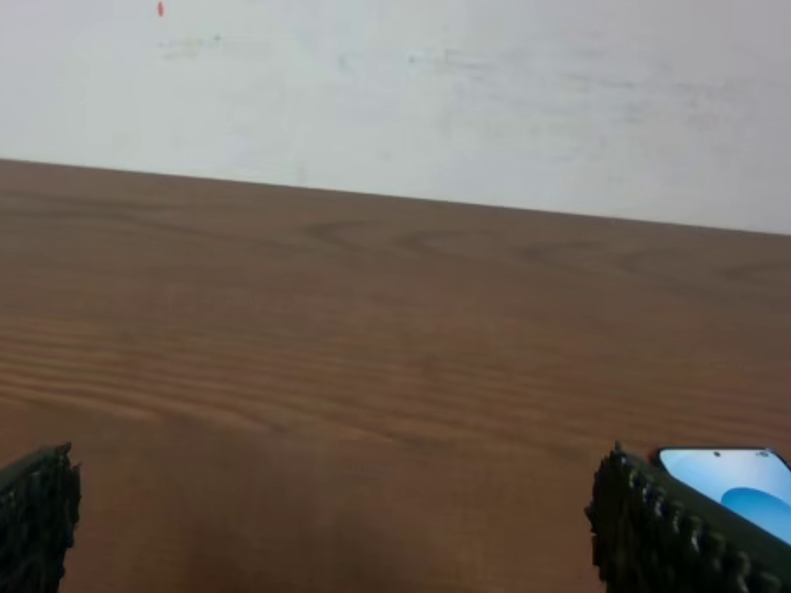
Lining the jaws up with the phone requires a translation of 0.220 m to the right and 0.158 m down.
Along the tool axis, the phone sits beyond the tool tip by 0.155 m.
